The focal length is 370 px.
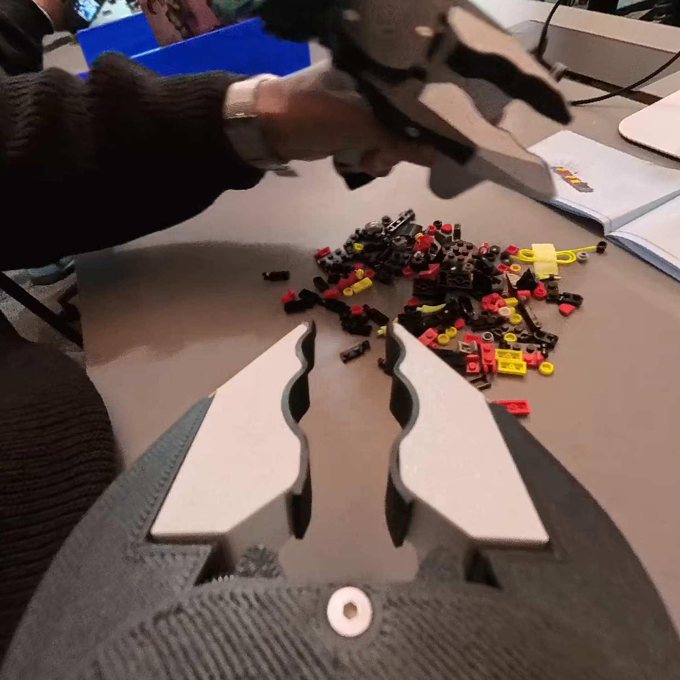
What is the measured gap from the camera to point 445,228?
314mm

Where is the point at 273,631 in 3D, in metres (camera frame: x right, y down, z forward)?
(-0.009, 0.038, 0.046)

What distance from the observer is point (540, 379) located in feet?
0.719

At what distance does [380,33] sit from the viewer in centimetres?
19.6

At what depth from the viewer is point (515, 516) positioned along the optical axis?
0.063 meters

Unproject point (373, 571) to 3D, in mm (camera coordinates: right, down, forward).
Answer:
(17, 115, 175)

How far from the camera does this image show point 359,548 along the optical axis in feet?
0.597

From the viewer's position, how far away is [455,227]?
0.309m

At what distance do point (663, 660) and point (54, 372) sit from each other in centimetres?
31.8

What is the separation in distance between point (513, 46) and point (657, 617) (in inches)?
11.29

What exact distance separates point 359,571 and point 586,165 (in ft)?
1.241

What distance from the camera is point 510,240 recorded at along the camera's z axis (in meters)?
0.296

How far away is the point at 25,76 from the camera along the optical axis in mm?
280

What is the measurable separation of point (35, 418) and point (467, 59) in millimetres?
330

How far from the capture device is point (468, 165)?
0.214 m

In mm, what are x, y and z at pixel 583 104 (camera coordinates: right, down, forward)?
(260, -249, 396)

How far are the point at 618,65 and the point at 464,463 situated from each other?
581mm

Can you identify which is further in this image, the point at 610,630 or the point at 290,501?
the point at 290,501

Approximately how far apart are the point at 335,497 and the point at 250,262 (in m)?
0.224
